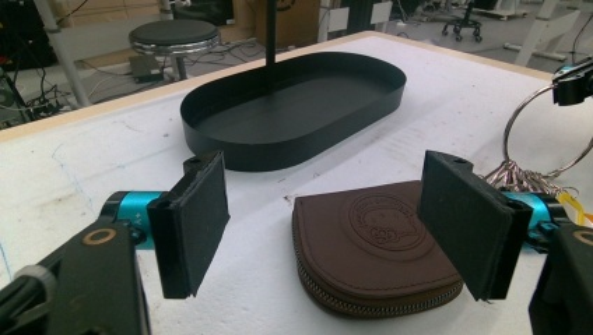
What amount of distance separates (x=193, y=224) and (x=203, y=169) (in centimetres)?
1.9

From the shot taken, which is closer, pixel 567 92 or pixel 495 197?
pixel 495 197

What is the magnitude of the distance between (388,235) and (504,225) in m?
0.12

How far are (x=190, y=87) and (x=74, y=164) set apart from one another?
0.597ft

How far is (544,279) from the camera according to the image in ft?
0.22

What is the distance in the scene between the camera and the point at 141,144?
0.30m

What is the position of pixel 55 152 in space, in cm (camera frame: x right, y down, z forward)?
(-23.0, -1.4, 28.7)

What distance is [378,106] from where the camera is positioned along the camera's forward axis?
336 mm

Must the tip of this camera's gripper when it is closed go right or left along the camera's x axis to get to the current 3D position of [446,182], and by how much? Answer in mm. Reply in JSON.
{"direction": "right", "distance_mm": 37}

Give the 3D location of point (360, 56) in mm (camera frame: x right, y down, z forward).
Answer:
(93, -163, 444)

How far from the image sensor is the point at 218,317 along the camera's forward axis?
16.8 centimetres

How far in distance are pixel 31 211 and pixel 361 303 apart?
0.25m

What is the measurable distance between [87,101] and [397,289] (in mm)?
1842

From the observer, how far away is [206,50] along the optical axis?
1083mm

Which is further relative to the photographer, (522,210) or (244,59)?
(244,59)

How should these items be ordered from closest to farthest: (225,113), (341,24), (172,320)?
1. (172,320)
2. (225,113)
3. (341,24)

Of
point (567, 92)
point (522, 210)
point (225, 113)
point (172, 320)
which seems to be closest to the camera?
point (522, 210)

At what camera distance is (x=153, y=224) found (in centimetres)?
7.4

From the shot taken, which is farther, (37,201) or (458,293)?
(37,201)

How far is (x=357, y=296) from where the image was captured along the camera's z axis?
15.3 cm

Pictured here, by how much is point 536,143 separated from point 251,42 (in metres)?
2.67

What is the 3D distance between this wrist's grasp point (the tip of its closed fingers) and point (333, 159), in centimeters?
17.8

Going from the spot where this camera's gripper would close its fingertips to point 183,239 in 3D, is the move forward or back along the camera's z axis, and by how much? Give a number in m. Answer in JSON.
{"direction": "back", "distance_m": 0.038}

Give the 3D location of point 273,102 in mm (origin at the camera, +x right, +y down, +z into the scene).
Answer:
(-29, -81, 380)

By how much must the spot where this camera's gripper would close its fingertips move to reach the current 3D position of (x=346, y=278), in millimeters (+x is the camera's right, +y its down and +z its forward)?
(16, 51, 46)

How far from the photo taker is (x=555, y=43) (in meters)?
2.50

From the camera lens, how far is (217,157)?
0.11m
